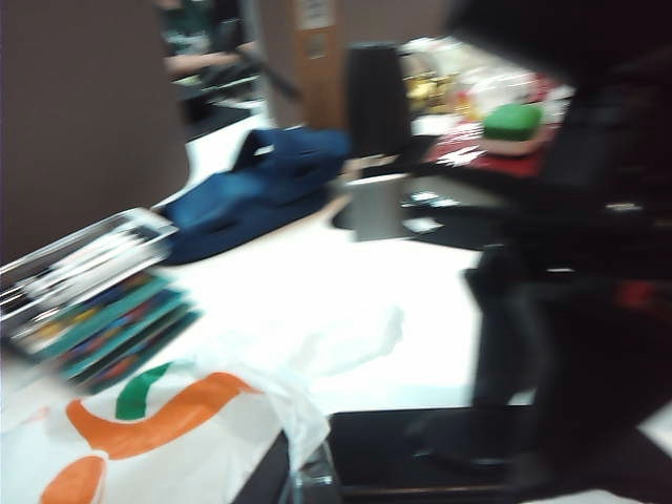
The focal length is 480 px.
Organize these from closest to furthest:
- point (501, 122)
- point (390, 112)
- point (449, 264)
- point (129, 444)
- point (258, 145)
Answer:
point (129, 444) → point (449, 264) → point (258, 145) → point (501, 122) → point (390, 112)

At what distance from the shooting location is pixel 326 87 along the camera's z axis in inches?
28.38

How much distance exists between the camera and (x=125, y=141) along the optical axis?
2.093 ft

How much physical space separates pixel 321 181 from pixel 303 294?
208 millimetres

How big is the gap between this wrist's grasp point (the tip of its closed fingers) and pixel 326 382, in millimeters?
326

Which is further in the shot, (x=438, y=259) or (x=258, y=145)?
(x=258, y=145)

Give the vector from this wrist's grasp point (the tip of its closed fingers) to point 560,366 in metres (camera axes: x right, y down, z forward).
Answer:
(0.077, -0.002, 0.056)

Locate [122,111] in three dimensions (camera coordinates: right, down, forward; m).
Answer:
(-0.290, -0.184, 0.625)

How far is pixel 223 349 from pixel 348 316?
126 mm

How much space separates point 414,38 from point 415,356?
2.902ft

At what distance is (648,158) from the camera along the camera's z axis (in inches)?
6.63

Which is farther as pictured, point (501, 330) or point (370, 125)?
point (370, 125)

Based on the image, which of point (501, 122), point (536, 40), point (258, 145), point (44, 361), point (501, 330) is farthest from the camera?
point (501, 122)

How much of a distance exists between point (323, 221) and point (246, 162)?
13.8cm

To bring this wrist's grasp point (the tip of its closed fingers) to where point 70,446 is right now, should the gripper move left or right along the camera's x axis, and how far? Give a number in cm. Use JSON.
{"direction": "left", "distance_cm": 20.9}

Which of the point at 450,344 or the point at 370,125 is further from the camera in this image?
the point at 370,125

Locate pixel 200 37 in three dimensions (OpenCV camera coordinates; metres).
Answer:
(-0.563, -0.840, 1.863)

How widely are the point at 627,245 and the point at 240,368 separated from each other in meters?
0.341

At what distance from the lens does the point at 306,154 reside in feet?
2.117

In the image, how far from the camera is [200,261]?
1.982ft

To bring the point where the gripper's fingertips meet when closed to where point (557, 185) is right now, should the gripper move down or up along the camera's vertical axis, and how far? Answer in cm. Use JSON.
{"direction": "up", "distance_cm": 6.3}

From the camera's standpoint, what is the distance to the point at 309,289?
529mm

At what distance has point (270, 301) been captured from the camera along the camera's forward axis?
518 millimetres

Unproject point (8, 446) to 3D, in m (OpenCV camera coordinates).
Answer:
(-0.275, 0.158, 0.388)

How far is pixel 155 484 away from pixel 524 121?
0.660 m

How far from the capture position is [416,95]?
1.030 m

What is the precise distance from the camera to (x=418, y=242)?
587mm
